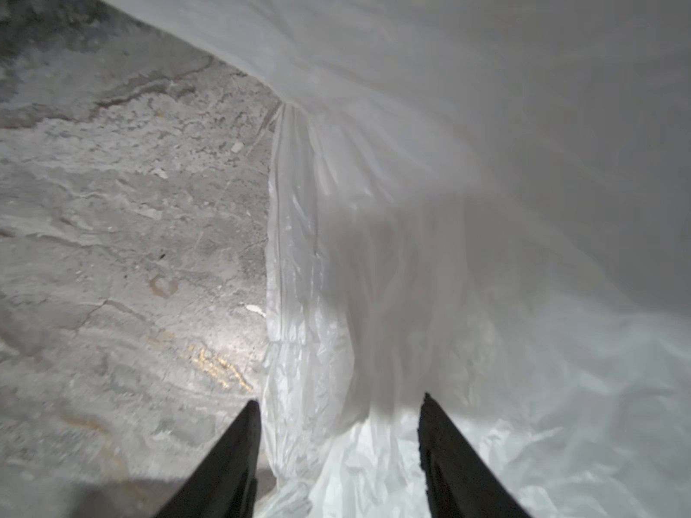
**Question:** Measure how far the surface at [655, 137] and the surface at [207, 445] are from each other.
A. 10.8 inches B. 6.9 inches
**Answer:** A

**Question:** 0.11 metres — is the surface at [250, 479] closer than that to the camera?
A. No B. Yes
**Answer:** B

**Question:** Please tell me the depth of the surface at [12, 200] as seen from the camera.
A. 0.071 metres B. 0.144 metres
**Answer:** B

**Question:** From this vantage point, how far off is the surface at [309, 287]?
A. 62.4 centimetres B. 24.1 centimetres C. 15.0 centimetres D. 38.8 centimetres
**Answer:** C

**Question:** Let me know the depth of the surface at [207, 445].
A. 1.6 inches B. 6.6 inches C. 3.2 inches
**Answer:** B

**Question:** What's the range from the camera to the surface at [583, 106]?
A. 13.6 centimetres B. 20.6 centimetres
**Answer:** A

